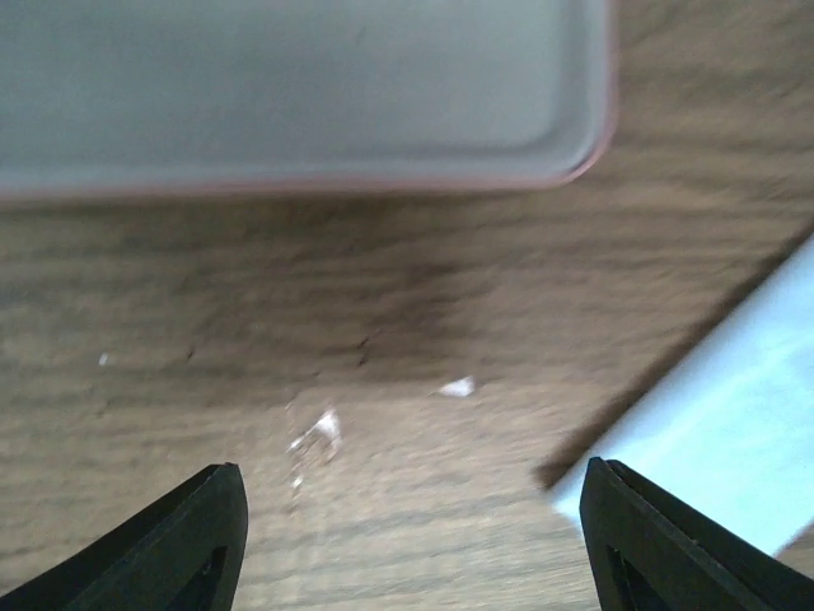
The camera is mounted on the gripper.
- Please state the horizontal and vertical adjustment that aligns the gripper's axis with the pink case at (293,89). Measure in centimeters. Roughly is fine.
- 3 centimeters to the left, 7 centimeters up
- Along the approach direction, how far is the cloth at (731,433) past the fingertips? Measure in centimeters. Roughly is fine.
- about 5 centimeters
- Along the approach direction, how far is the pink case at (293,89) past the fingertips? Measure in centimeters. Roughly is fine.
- about 7 centimeters
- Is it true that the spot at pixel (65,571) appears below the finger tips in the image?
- yes
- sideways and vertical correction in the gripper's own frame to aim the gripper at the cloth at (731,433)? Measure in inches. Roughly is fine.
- 4 inches to the right, 1 inch down
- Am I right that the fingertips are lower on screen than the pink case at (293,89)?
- yes
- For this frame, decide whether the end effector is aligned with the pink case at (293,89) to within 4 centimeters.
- no
